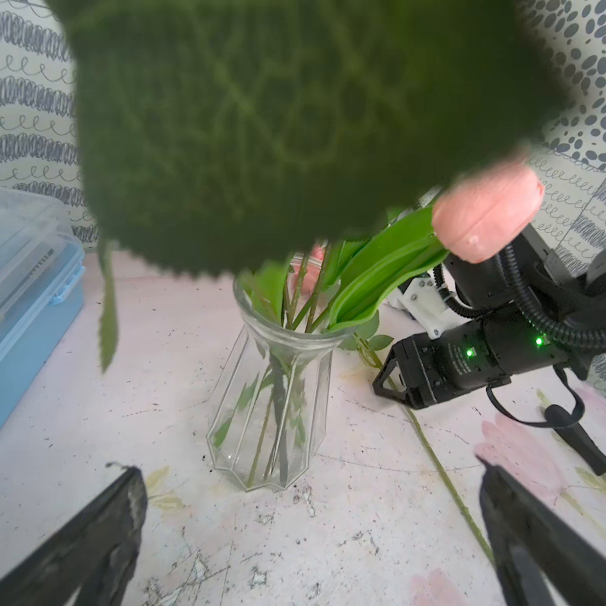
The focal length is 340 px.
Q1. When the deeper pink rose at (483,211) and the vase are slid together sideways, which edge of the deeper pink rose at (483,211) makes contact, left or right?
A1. left

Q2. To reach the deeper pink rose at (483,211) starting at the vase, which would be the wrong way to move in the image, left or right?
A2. left

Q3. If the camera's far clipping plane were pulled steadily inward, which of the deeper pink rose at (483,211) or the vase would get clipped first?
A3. the vase

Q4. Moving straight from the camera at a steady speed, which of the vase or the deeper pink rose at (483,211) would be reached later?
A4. the vase

